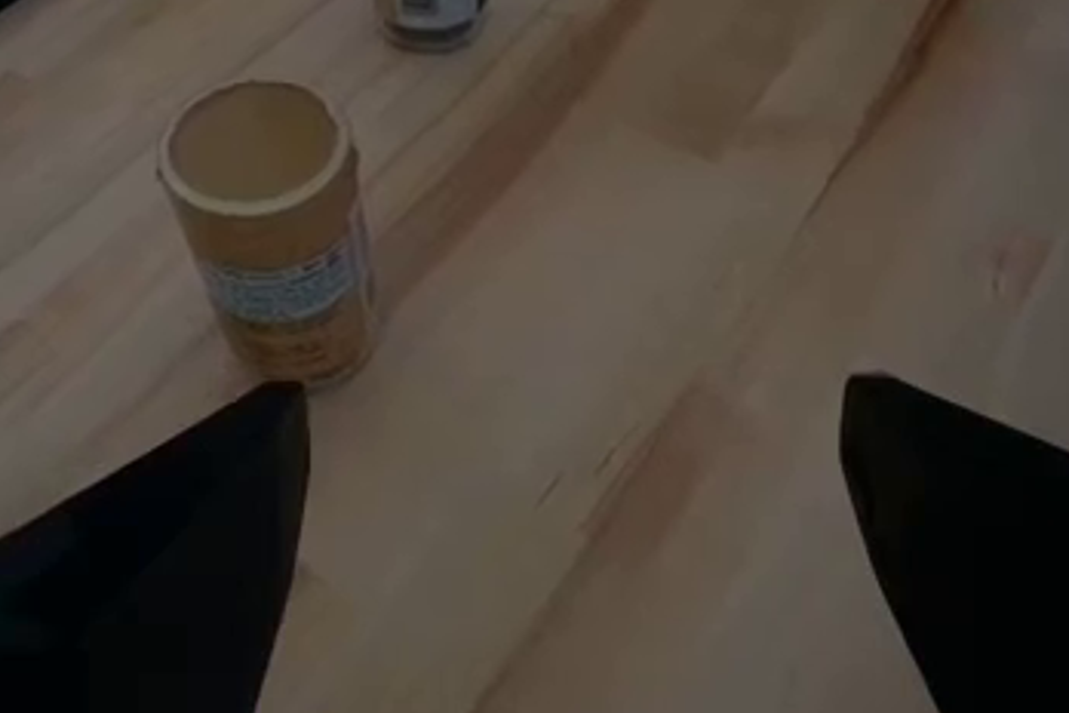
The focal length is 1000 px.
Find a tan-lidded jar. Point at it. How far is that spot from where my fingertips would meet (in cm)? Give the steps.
Where the fingertips would meet: pixel (581, 425), depth ~ 11.0 cm
Tan-lidded jar: pixel (259, 155), depth ~ 30.2 cm
Ahead = object depth - fingertip depth = 30.2 - 11.0 = 19.2 cm
Right of the fingertips ~ -8.0 cm
Down from the fingertips ~ -4.8 cm
Distance = sqrt(ahead**2 + right**2 + down**2) = sqrt(19.2**2 + (-8.0)**2 + (-4.8)**2) = 21.3 cm
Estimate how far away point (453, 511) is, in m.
0.351
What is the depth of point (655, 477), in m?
0.358
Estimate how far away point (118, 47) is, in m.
0.491
